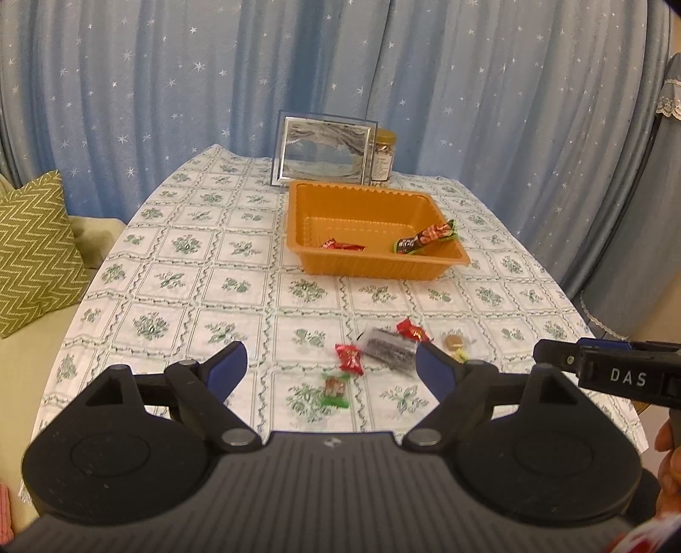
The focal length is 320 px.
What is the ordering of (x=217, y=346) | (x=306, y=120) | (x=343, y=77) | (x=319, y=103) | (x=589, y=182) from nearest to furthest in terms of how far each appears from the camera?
1. (x=217, y=346)
2. (x=306, y=120)
3. (x=343, y=77)
4. (x=319, y=103)
5. (x=589, y=182)

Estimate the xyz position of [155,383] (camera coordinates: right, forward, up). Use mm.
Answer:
(-55, 84, -36)

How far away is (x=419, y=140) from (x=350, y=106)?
255 millimetres

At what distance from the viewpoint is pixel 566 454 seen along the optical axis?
0.043 meters

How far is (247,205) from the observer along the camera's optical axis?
0.602m

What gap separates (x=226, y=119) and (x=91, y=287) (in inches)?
24.08

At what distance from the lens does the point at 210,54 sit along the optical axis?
0.667 metres

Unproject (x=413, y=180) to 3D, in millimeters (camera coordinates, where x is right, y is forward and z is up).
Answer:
(232, 861, 253)

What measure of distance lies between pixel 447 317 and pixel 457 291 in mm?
72

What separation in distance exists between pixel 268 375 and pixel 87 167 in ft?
3.423

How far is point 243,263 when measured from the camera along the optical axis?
1.536 feet

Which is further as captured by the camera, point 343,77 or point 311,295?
point 343,77

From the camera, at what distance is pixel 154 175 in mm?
873

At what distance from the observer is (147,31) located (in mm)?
584

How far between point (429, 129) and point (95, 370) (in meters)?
0.977

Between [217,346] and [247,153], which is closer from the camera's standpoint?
[217,346]

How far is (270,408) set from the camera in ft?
0.963

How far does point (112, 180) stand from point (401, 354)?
1.043 m

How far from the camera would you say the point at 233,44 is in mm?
658

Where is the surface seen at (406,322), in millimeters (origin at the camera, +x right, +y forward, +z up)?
(95, 392, -68)

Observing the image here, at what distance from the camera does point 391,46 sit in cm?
68.6

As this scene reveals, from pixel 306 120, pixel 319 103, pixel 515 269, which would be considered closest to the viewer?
pixel 515 269

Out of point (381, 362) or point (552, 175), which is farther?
point (552, 175)
